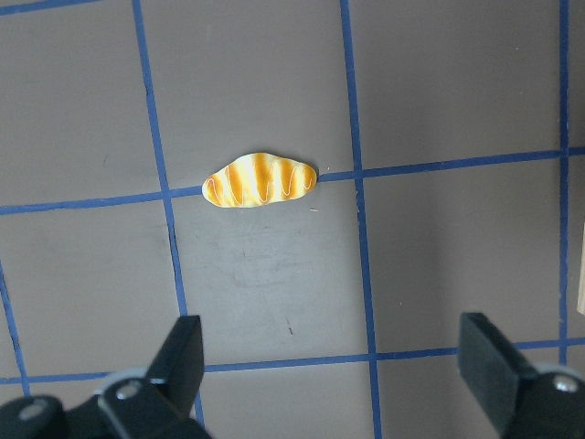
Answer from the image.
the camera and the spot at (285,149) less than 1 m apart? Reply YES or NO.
YES
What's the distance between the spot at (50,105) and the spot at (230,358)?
0.393 m
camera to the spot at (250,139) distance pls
0.518 m
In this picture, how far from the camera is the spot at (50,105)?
0.524 m
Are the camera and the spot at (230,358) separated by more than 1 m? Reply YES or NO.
NO
